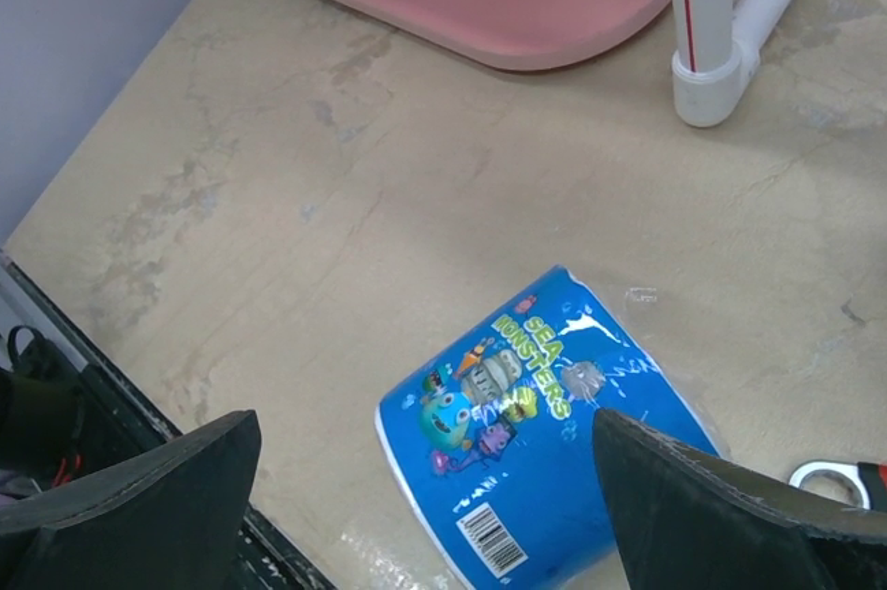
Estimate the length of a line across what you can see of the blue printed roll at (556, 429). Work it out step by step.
Actual size ≈ 10.0 cm
Edges: (426, 528), (650, 358)
Size in the image = √((650 - 426)² + (528 - 358)²) = 281 px
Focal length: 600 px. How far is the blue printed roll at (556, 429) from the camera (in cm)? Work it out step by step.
Depth = focal length × actual size / size in the image = 600 × 10.0 / 281 = 21.4 cm
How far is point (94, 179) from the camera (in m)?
0.582
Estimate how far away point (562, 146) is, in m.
0.380
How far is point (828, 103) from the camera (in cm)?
32.3
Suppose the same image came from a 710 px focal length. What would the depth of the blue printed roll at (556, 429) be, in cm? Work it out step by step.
Depth = focal length × actual size / size in the image = 710 × 10.0 / 281 = 25.3 cm
